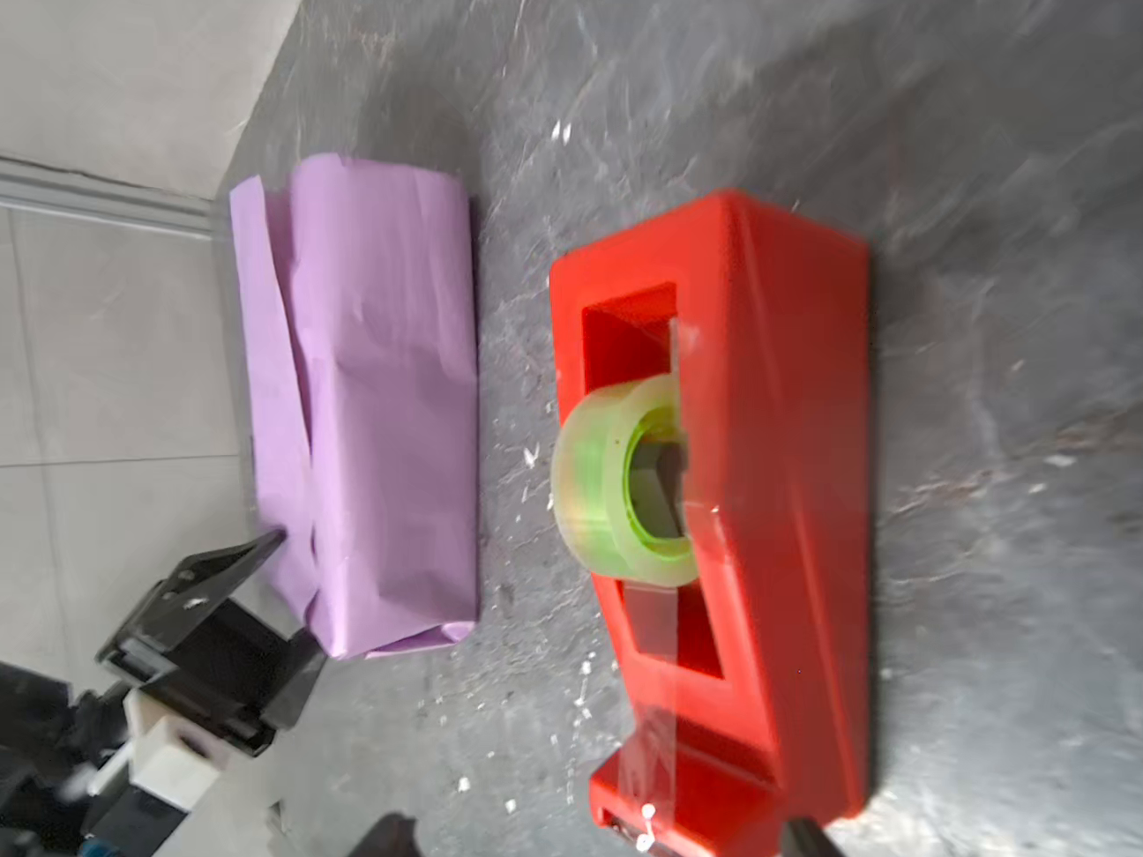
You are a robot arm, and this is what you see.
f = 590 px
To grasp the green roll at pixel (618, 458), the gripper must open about 1 inch.
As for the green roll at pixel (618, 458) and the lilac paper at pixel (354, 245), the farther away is the lilac paper.
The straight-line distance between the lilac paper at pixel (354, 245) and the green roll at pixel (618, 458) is 7 inches.
